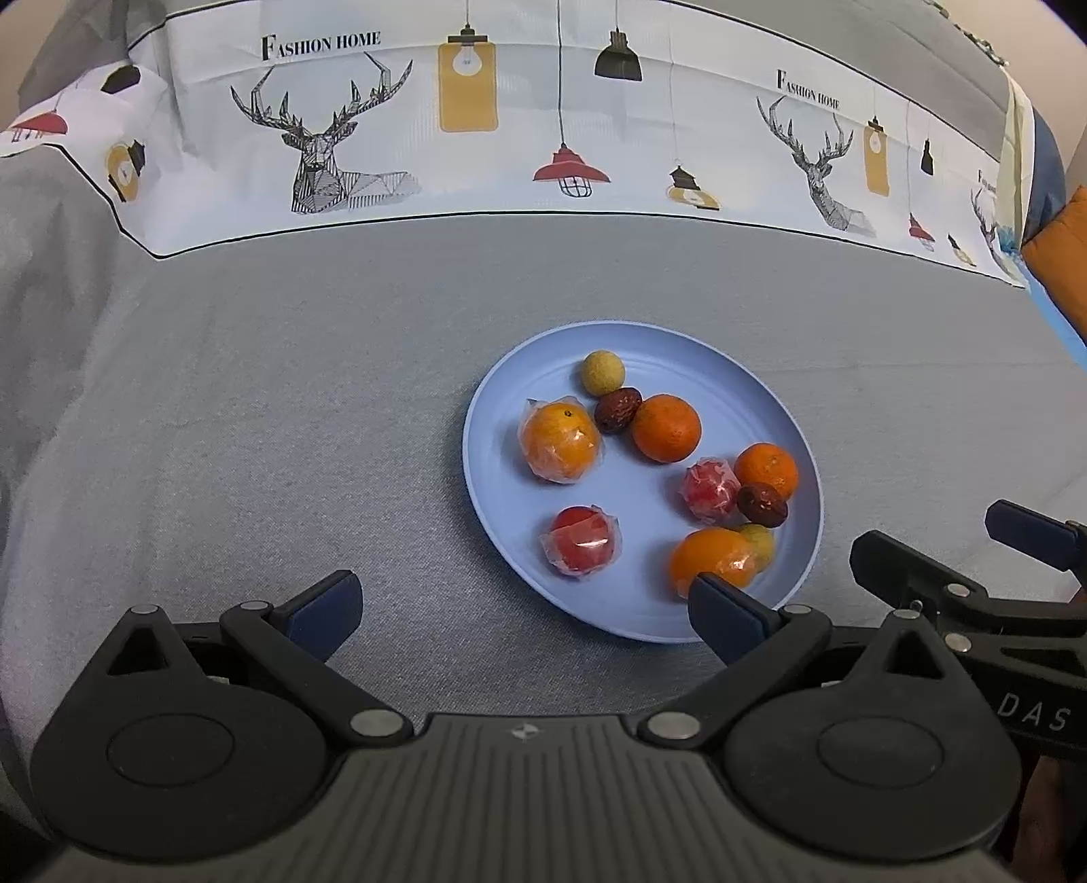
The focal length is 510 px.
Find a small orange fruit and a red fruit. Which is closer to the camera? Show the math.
Small orange fruit: pixel (666, 430), depth ~ 26.2 cm
Red fruit: pixel (583, 538), depth ~ 22.1 cm
Compare the depths: 22.1 < 26.2
Closer: red fruit
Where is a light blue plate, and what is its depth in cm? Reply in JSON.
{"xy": [628, 599], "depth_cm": 22.9}
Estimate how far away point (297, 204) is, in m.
0.400
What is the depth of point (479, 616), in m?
0.220
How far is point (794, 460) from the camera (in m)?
0.271
